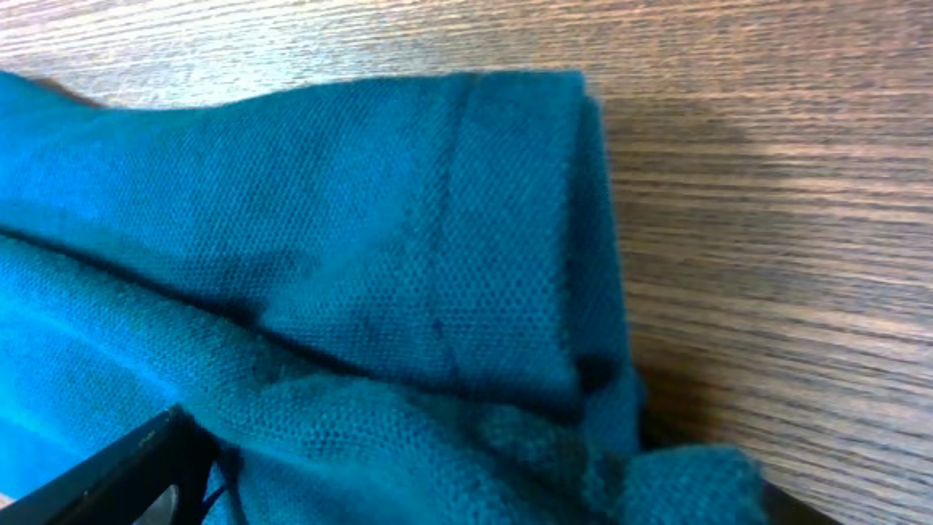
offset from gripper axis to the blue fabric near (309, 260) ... left 1.9 centimetres, up 3.0 centimetres
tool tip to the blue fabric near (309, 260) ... 3.6 centimetres
